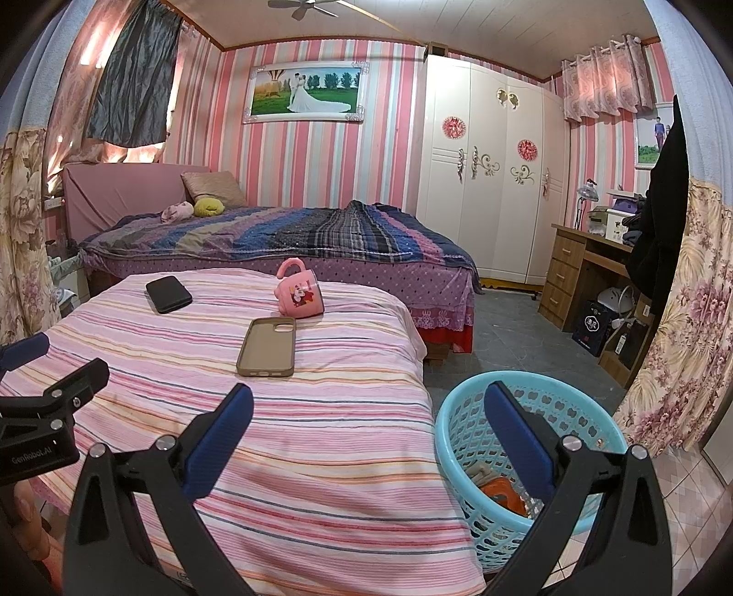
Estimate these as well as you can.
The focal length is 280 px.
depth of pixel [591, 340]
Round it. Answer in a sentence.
Relative to the camera, pixel [591, 340] sits at a depth of 5 ft.
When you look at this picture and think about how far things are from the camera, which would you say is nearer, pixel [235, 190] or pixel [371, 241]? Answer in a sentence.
Between pixel [371, 241] and pixel [235, 190], the nearer to the camera turns out to be pixel [371, 241].
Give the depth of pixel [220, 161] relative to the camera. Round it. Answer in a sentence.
The distance from the camera to pixel [220, 161] comes out to 8 ft.
